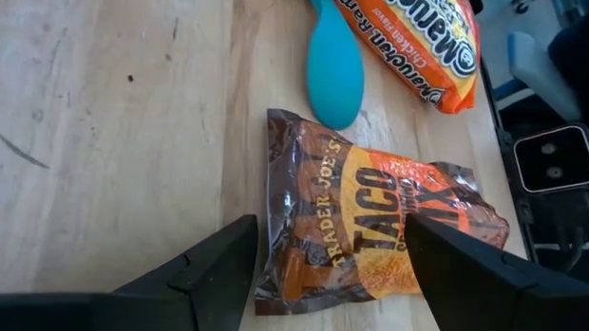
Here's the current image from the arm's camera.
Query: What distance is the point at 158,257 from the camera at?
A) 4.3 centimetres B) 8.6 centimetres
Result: B) 8.6 centimetres
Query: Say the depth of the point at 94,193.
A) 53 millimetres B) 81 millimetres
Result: B) 81 millimetres
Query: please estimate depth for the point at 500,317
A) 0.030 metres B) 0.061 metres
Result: B) 0.061 metres
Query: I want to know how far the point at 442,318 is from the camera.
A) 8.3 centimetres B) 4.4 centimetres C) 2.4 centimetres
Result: A) 8.3 centimetres
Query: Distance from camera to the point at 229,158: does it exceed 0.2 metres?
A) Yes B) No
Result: B) No
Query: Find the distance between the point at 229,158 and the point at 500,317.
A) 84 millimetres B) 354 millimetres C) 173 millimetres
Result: A) 84 millimetres
